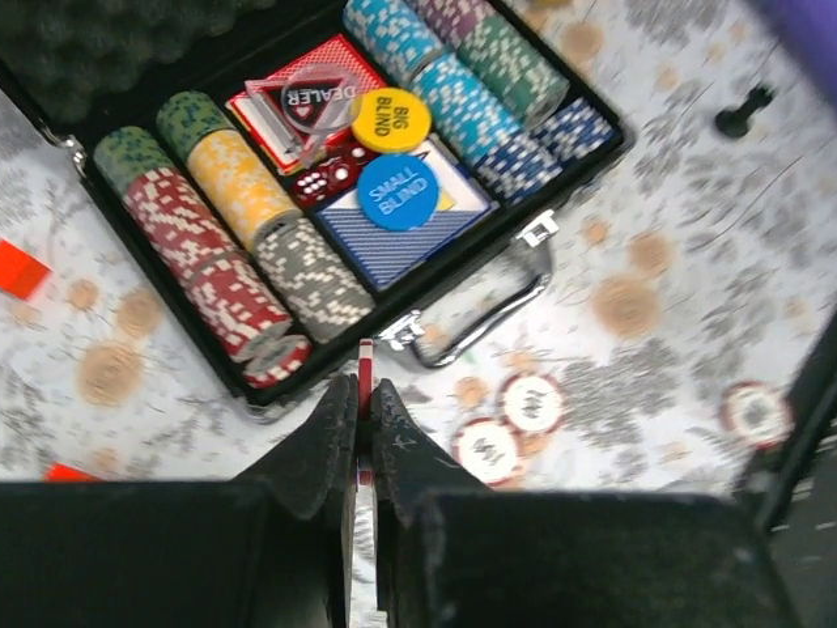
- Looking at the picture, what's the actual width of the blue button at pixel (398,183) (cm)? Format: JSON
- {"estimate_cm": 4.9}
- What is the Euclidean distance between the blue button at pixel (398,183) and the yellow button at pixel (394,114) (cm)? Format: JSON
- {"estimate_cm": 4.7}
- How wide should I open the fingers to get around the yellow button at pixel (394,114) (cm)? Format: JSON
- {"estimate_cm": 4.8}
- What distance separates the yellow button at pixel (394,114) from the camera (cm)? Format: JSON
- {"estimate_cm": 35.2}
